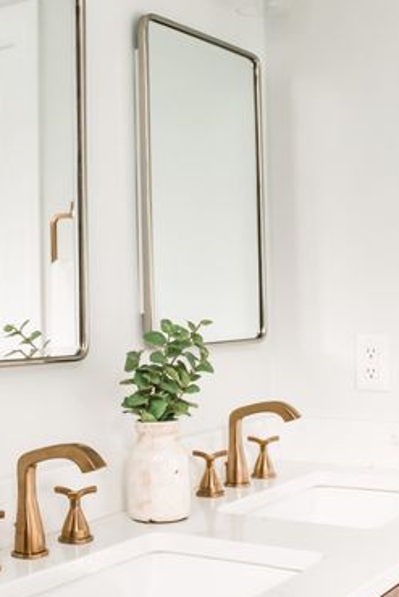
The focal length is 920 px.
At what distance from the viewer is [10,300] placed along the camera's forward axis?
144 centimetres

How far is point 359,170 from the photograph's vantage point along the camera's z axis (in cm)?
202

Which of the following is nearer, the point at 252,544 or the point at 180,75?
the point at 252,544

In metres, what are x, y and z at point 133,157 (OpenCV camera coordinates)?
(-0.12, -0.26, 1.73)

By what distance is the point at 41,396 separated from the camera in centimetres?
151

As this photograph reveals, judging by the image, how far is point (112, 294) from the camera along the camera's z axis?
1673 millimetres

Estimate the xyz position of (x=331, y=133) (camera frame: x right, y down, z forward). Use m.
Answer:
(0.29, -0.37, 2.06)

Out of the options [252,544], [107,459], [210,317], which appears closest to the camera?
[252,544]

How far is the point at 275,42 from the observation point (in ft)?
7.01

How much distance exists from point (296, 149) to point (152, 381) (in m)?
0.79

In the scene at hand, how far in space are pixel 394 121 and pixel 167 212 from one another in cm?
55

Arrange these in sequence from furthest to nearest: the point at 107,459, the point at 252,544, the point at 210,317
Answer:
1. the point at 210,317
2. the point at 107,459
3. the point at 252,544

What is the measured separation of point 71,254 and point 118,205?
0.18 m

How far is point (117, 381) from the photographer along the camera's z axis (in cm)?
167

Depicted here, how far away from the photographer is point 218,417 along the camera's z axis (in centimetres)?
196

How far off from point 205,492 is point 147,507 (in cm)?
22

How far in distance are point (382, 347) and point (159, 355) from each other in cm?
63

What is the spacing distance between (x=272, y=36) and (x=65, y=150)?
31.7 inches

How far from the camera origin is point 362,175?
2.01m

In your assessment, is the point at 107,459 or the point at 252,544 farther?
the point at 107,459

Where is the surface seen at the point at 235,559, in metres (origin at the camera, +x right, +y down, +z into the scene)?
(0.05, 0.39, 1.36)

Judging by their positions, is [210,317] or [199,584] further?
[210,317]

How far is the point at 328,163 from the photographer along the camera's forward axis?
2.06 meters
